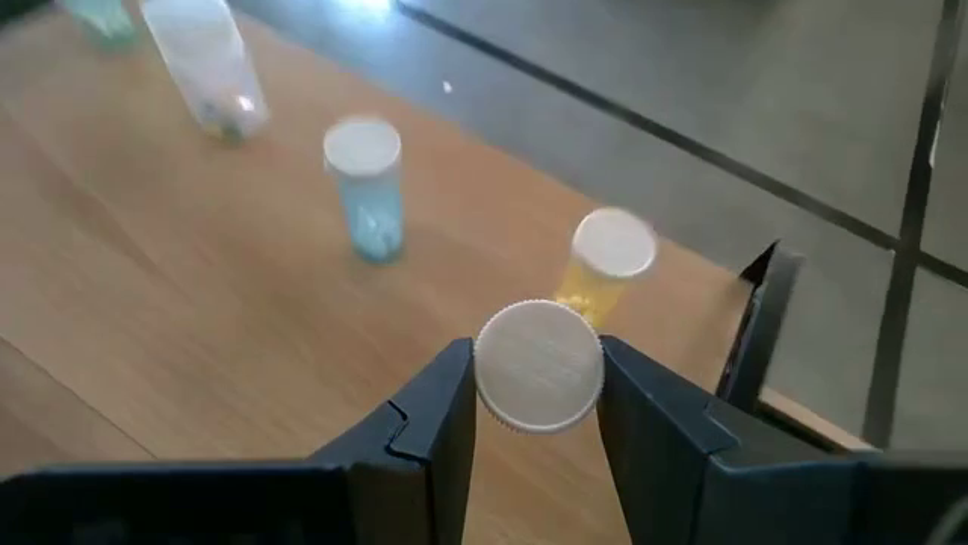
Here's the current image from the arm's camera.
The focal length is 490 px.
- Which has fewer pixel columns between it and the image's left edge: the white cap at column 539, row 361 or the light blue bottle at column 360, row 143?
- The light blue bottle
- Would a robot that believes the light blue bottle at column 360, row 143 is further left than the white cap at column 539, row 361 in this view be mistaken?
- No
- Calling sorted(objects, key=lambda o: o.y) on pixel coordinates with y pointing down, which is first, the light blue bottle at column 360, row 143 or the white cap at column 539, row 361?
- The light blue bottle
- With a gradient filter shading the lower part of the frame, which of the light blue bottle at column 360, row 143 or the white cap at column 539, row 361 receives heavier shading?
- The white cap
